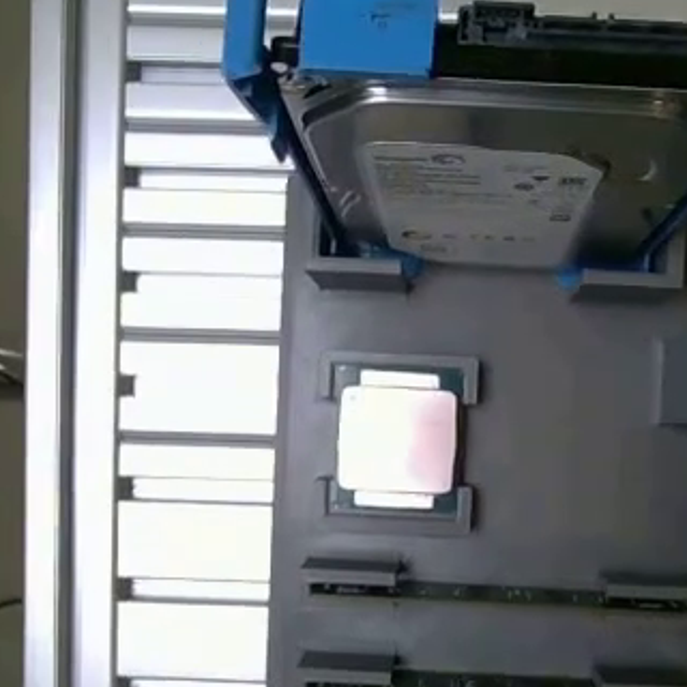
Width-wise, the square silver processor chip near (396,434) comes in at 4.2 centimeters.
